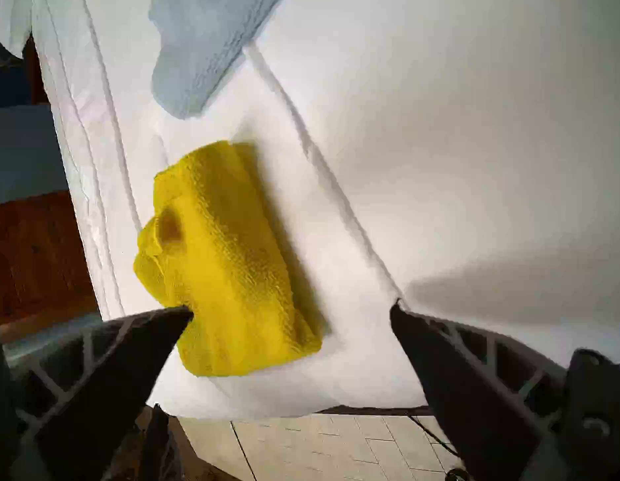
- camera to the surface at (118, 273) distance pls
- 17.5 inches
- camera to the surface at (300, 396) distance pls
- 8.5 inches
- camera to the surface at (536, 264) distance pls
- 3.8 inches
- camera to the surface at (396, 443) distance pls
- 55.4 inches
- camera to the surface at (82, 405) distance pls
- 2.3 inches
